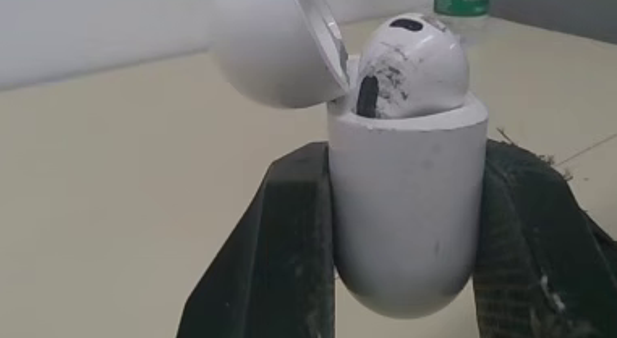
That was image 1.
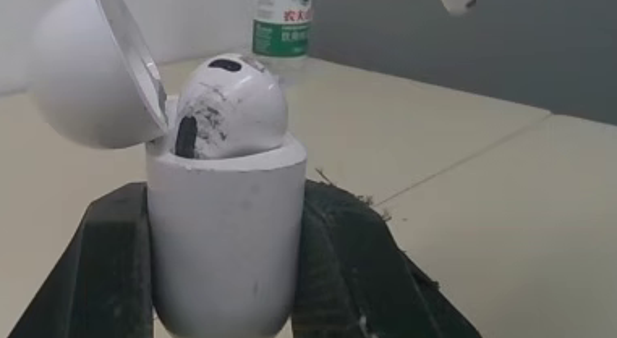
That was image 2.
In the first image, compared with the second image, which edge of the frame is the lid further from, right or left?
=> left
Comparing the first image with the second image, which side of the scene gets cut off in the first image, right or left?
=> right
